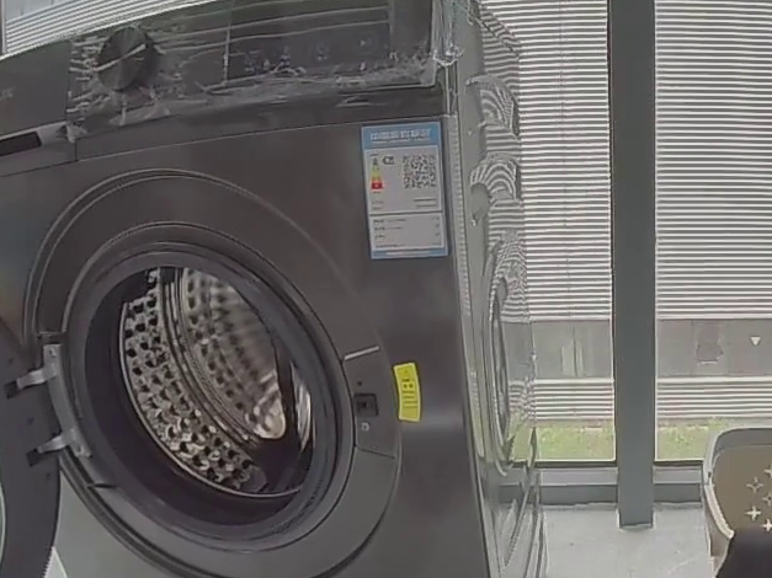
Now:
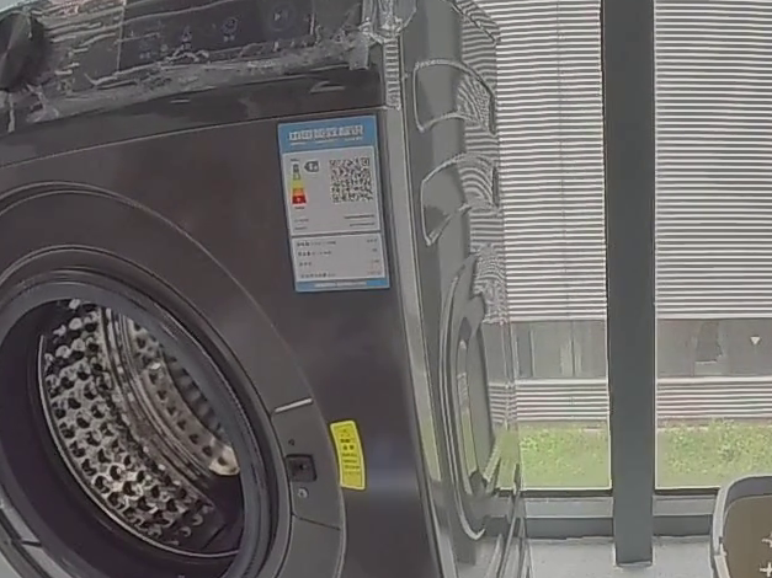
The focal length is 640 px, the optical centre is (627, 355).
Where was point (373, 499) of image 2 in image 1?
[425, 431]
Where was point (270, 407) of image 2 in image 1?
[341, 354]
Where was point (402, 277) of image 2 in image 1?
[456, 249]
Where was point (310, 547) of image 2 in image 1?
[368, 475]
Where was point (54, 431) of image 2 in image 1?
[131, 387]
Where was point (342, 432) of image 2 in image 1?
[404, 373]
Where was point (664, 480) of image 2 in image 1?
[664, 454]
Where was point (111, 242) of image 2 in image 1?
[210, 219]
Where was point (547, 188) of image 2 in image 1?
[555, 187]
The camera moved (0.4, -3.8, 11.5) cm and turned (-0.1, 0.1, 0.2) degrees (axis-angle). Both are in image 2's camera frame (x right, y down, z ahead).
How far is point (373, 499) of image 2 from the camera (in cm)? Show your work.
Match in image 1: (425, 431)
Lens distortion: too large to triangulate
Depth ≈ 44.2 cm
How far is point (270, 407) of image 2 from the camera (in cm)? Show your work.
Match in image 1: (341, 354)
Lens distortion: too large to triangulate
Depth ≈ 42.7 cm
